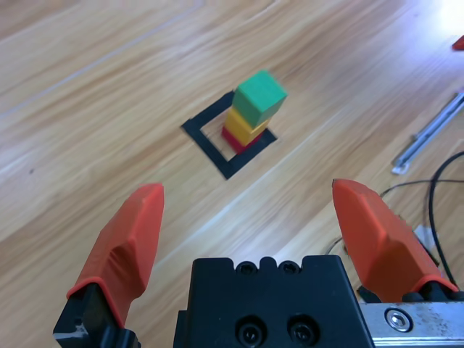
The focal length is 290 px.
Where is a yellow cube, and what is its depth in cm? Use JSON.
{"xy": [235, 125], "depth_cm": 35.1}
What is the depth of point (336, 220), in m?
0.404
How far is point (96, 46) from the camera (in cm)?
42.3
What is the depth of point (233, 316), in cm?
6.6
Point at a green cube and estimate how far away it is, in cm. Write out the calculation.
Location: (258, 98)
Edge pixels: (240, 113), (276, 82)
Apparent span = √((276 − 240)² + (113 − 82)²) = 48 px
True span ≈ 5.2 cm
Depth = focal length × true span ÷ apparent span = 290 × 5.2 ÷ 48 = 31.4 cm
